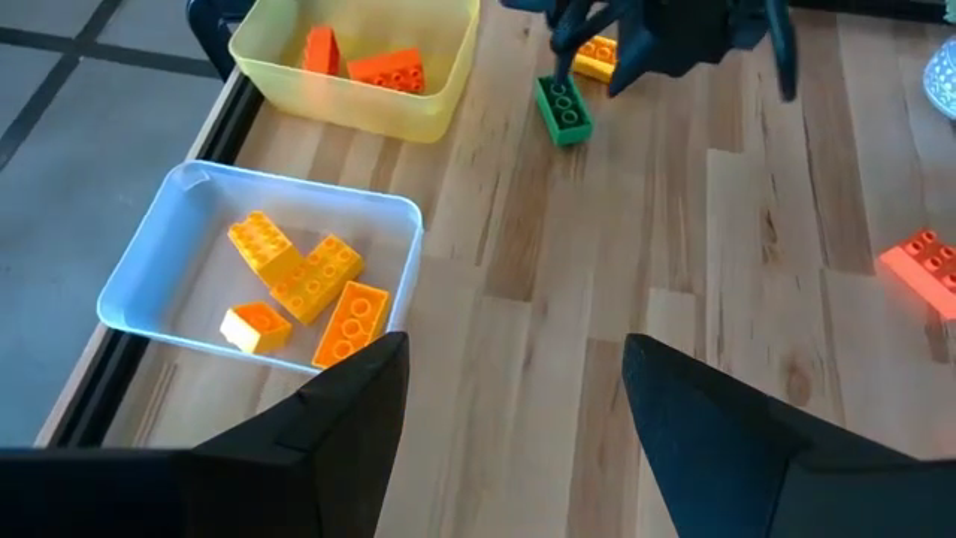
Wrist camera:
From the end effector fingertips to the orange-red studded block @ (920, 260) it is 41.9 cm.
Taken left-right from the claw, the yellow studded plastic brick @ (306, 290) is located 13.7 cm to the left.
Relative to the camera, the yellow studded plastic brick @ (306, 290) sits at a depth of 34.8 cm.
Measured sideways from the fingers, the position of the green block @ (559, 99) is 5.8 cm to the right.
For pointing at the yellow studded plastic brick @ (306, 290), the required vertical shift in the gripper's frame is down.
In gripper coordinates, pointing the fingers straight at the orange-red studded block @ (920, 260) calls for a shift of 32.7 cm to the right and 6.1 cm down.
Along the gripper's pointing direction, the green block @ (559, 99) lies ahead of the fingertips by 35.8 cm.
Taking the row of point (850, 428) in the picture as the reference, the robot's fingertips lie above it.
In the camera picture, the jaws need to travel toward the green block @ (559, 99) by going up.
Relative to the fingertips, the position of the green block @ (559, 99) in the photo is higher.
